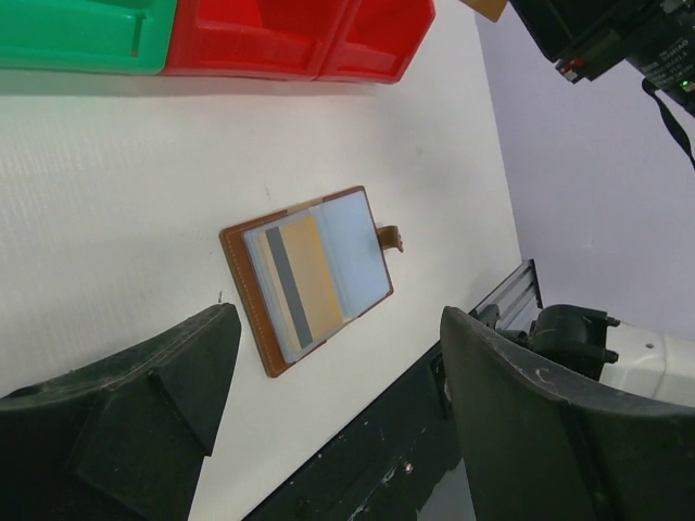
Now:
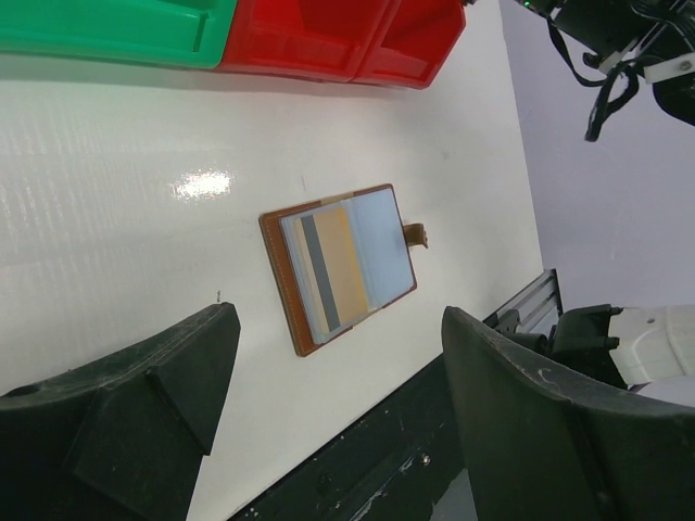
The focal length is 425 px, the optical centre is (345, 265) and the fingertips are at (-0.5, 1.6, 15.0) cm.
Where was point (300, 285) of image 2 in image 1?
[268, 302]
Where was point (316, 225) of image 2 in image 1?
[282, 236]
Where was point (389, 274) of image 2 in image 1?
[363, 281]
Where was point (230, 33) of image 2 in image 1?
[173, 34]
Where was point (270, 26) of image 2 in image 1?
[220, 25]
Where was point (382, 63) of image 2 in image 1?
[348, 59]
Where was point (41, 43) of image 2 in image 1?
out of view
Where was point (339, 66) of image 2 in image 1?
[300, 65]
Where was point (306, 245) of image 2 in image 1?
[272, 259]
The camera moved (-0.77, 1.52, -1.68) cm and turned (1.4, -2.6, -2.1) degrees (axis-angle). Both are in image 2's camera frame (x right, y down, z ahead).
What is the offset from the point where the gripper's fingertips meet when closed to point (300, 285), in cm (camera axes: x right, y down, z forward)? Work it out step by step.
Same point in image 1: (268, 302)
Lens distortion: small
Without the rotation = (268, 302) rotated by (-1.4, 2.6, 2.1) degrees = (286, 310)
Parallax in y = 310 - 285 = 25 px
Pixels from centre = 310 - 265 = 45 px
Depth = (focal length * move down - pixels from centre * move ahead) / parallax = (425 * 1.52 - 45 * (-1.68)) / 25 = (646 - (-75.6)) / 25 = 721.6 / 25 = 28.9 cm
Right of the camera = (x - centre x) * depth / focal length = (300 - 345) * 28.9 / 425 = -3.1 cm
Down from the camera = (y - centre y) * depth / focal length = (285 - 265) * 28.9 / 425 = 1.4 cm
Offset = (right, down, depth) - fingertips = (-3.1, 1.4, 28.9) - (-0.5, 1.6, 15.0) = (-2.6, -0.2, 13.9) cm
Would the fingertips close on that exact spot? no
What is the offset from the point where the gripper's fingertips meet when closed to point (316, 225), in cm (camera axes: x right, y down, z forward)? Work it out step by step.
Same point in image 1: (282, 236)
Lens distortion: small
Without the rotation = (282, 236) rotated by (-1.4, 2.6, 2.1) degrees = (303, 245)
Parallax in y = 245 - 225 = 20 px
Pixels from centre = 245 - 265 = -20 px
Depth = (focal length * move down - pixels from centre * move ahead) / parallax = (425 * 1.52 - (-20) * (-1.68)) / 20 = (646 - 33.6) / 20 = 612.4 / 20 = 30.6 cm
Right of the camera = (x - centre x) * depth / focal length = (316 - 345) * 30.6 / 425 = -2.1 cm
Down from the camera = (y - centre y) * depth / focal length = (225 - 265) * 30.6 / 425 = -2.9 cm
Offset = (right, down, depth) - fingertips = (-2.1, -2.9, 30.6) - (-0.5, 1.6, 15.0) = (-1.6, -4.5, 15.6) cm
Would the fingertips close on that exact spot? no
